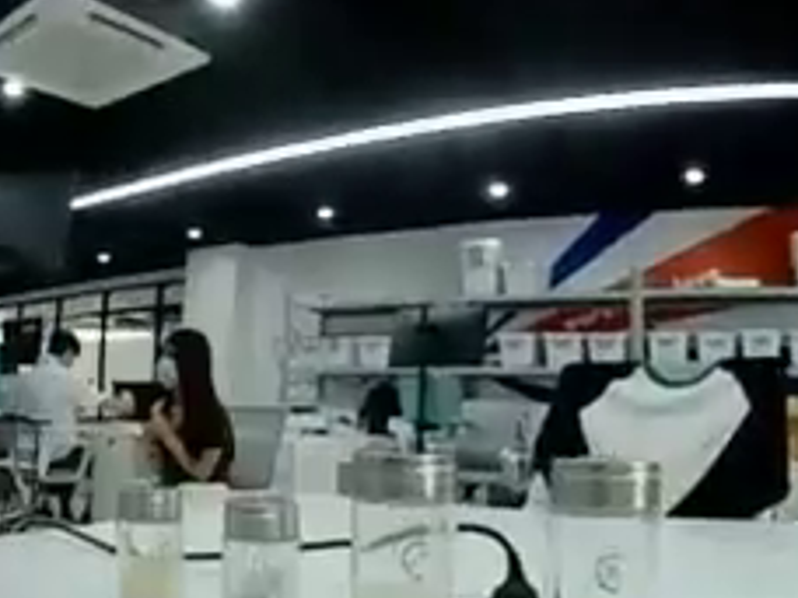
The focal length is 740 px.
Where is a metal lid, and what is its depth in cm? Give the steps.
Position in the image: (586, 484)
Edges: (554, 487), (659, 487)
Apparent size = 659 - 554 = 105 px
Real size: about 4.9 cm
Distance = focal length * real size / apparent size = 740 * 4.9 / 105 = 34.5 cm
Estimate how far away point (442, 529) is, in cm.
37.2
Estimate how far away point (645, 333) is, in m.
4.863
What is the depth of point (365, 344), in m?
5.683
